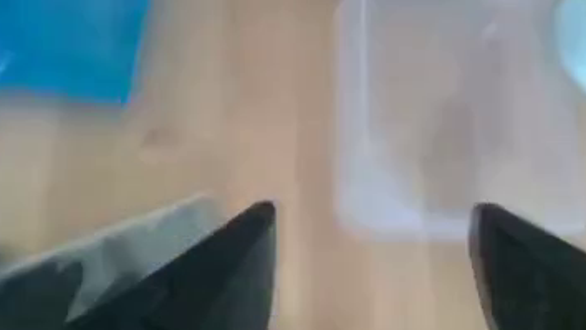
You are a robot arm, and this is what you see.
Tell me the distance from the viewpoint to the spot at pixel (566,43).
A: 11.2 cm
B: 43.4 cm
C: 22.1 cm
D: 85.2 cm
B
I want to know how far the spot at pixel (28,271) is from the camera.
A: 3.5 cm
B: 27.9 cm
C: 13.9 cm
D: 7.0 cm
B
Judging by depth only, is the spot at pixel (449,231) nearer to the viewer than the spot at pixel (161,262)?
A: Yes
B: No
B
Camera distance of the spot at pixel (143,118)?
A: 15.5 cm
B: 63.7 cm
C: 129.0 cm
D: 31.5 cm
D
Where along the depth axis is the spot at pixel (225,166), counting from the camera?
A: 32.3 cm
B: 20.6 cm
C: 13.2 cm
A
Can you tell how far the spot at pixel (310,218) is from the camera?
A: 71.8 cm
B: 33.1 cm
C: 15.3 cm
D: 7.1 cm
B
